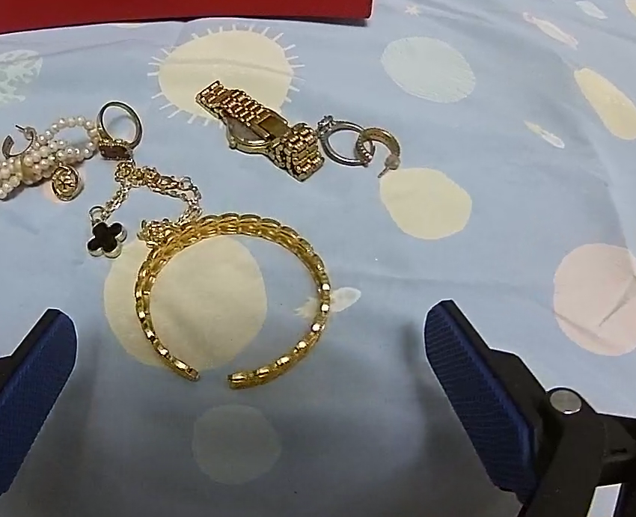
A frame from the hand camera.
> I need to know which of the spot at pixel (x=69, y=201) and the spot at pixel (x=210, y=466) is farther from the camera.
The spot at pixel (x=69, y=201)
> Which one is farther, camera-wise: the spot at pixel (x=557, y=194) or the spot at pixel (x=156, y=270)?
The spot at pixel (x=557, y=194)
> Does the gap between the lens and the spot at pixel (x=607, y=190) exceed 300 millimetres?
No
> Tell me the distance between the spot at pixel (x=69, y=201) and the spot at pixel (x=552, y=372).
Roughly 179 millimetres
> What depth does the camera see the spot at pixel (x=379, y=176) at?
Roughly 167 millimetres
> How much is the distance from the spot at pixel (x=607, y=190) to the spot at pixel (x=210, y=466)?
Roughly 183 millimetres
